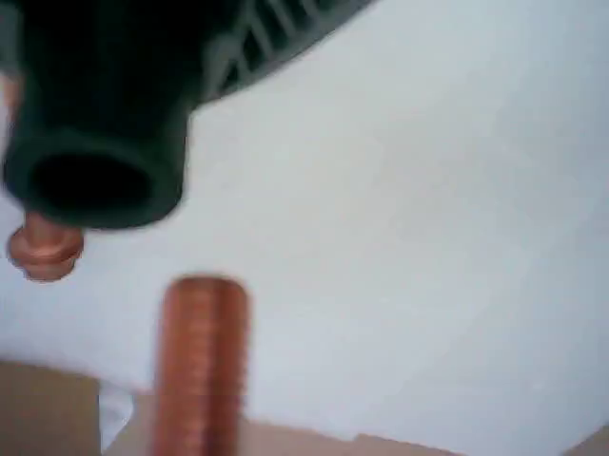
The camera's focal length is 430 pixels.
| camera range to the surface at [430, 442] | 18.6 centimetres |
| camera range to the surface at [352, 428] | 19.1 centimetres |
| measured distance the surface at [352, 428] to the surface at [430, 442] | 3.3 centimetres |
